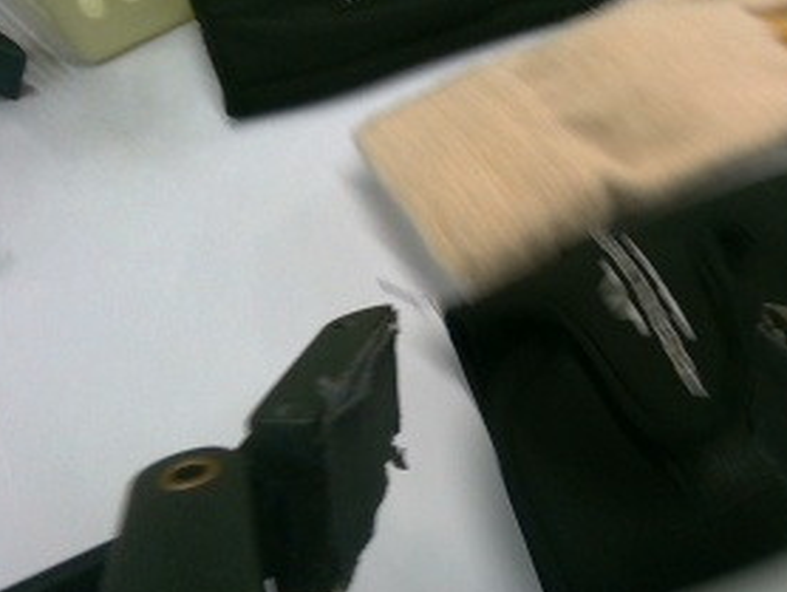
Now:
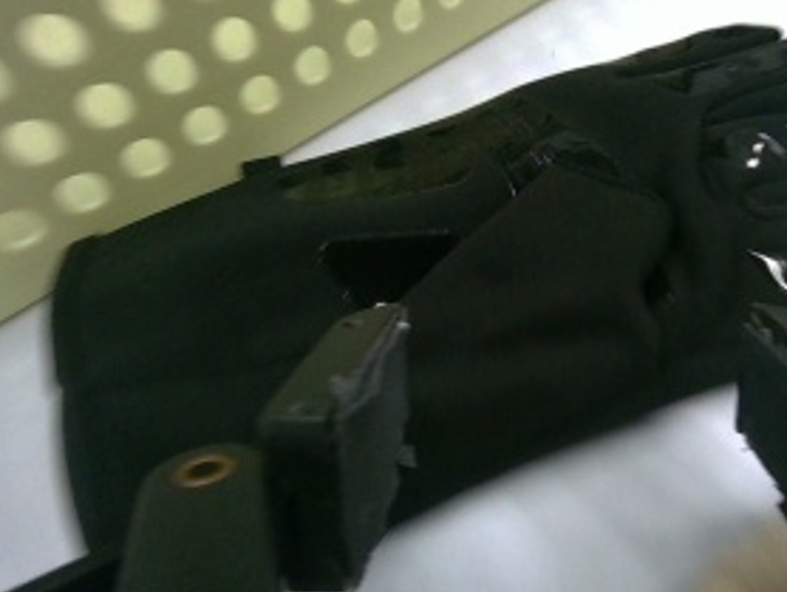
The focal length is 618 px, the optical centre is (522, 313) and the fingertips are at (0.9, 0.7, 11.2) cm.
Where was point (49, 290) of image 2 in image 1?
[194, 14]
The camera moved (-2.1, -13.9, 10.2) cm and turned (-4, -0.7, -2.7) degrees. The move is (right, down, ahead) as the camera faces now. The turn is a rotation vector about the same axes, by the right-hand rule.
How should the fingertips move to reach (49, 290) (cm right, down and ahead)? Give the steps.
In image 1: (194, 14)
Lens distortion: small
Corrected for the turn = (194, 14) rotated by (4, 0.7, 2.7) degrees = (207, -55)
Parallax in y = -55 - 290 = -345 px
Pixels from centre = -55 - 313 = -368 px
Depth = (focal length * move down - pixels from centre * move ahead) / parallax = (618 * (-13.9) - (-368) * 10.2) / (-345) = (-8590.2 - (-3753.6)) / (-345) = -4836.6 / (-345) = 14.0 cm
Right of the camera = (x - centre x) * depth / focal length = (49 - 522) * 14.0 / 618 = -10.7 cm
Down from the camera = (y - centre y) * depth / focal length = (290 - 313) * 14.0 / 618 = -0.5 cm
From the fingertips = (right, down, depth) - fingertips = (-10.7, -0.5, 14.0) - (0.9, 0.7, 11.2) = (-11.6, -1.2, 2.8) cm
Between the fingers? no
